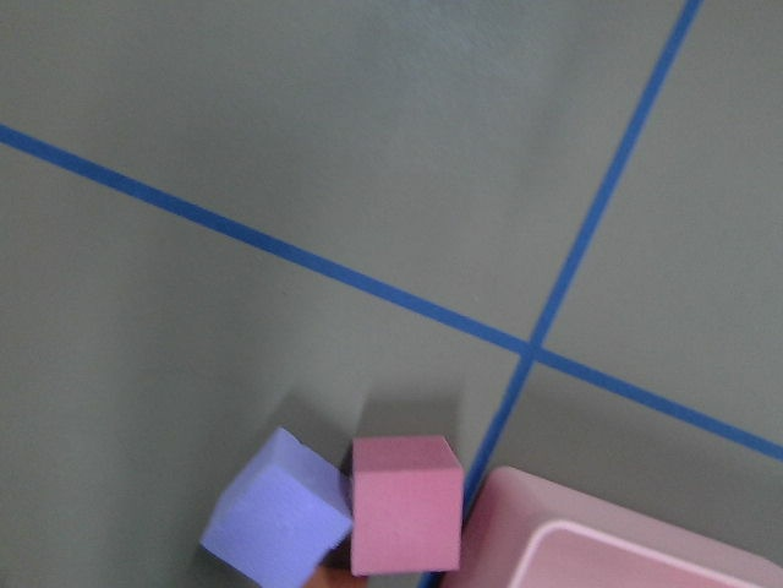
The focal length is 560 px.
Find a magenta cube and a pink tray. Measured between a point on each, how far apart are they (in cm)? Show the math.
Magenta cube: pixel (406, 477), depth ≈ 30.4 cm
Pink tray: pixel (536, 533), depth ≈ 27.1 cm
Difference in the image plane ≈ 6.4 cm
Depth difference = 30.4 - 27.1 = 3.3 cm
Distance = sqrt(difference in the image plane^2 + depth difference^2) = sqrt(6.4^2 + 3.3^2) = 7.2 cm
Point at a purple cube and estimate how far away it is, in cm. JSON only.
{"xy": [282, 515], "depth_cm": 30.1}
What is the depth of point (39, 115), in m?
0.326
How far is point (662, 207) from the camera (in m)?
0.372
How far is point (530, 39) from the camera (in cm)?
35.3
